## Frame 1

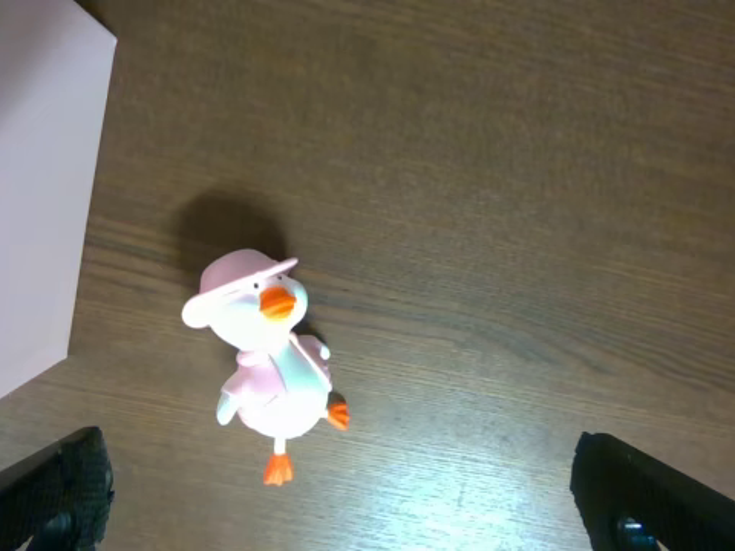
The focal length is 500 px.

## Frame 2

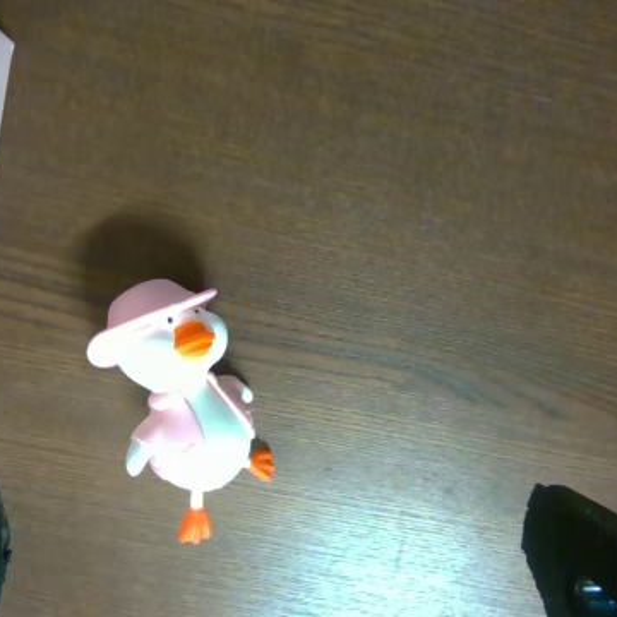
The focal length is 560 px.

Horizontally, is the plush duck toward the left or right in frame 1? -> left
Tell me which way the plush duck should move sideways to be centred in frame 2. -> right
